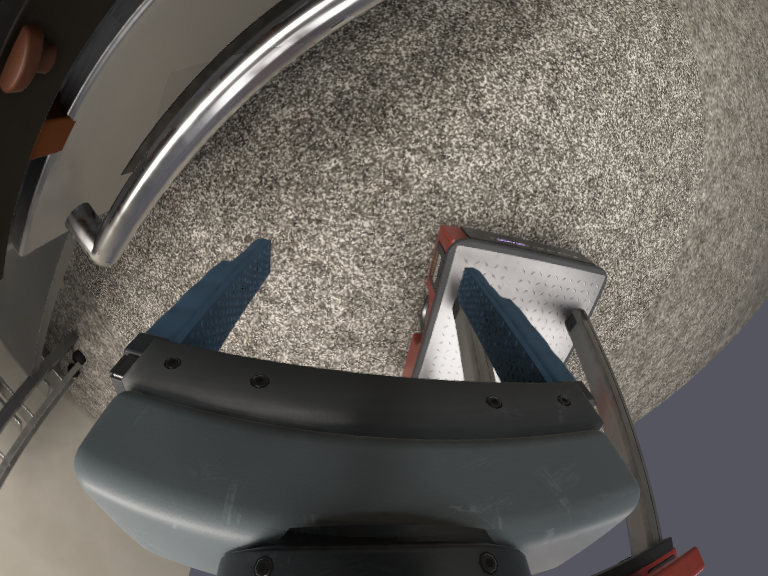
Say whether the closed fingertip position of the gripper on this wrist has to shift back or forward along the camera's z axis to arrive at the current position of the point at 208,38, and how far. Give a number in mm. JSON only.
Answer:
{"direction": "forward", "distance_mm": 68}

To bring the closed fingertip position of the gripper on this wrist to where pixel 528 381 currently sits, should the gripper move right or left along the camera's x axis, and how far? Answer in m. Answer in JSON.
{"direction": "right", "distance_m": 0.069}

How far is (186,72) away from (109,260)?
11.23 inches

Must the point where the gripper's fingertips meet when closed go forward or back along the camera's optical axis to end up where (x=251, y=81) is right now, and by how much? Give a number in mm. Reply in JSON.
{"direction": "forward", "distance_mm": 41}

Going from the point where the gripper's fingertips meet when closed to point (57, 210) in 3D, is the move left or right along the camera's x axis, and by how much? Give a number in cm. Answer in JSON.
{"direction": "left", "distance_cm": 47.4}

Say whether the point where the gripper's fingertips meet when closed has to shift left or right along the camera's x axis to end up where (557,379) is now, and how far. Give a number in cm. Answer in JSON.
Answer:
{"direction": "right", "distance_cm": 7.6}

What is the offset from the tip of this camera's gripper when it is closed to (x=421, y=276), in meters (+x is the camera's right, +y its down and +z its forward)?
(0.129, -0.024, 0.788)

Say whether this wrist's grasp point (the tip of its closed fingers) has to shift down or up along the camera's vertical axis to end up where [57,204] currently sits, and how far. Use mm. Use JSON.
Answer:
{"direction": "up", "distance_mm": 108}

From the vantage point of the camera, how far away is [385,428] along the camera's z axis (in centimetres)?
6.3

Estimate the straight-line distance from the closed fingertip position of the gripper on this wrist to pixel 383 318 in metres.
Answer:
0.866

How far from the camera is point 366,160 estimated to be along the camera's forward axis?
0.825 metres

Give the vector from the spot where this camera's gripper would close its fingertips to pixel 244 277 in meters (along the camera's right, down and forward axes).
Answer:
(-0.059, 0.007, -0.058)

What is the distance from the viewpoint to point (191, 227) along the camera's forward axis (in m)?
0.890

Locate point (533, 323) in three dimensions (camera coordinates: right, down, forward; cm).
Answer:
(44.1, 10.5, 86.4)

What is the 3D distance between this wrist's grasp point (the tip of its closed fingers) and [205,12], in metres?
0.356

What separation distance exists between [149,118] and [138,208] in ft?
0.560

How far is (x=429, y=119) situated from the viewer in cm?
77.4

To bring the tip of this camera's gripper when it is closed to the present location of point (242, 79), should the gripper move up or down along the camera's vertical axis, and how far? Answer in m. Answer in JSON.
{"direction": "up", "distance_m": 0.191}

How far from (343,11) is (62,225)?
524 millimetres

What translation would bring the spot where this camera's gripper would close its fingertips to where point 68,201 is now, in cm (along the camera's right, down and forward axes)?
(-46.5, -11.8, 8.9)
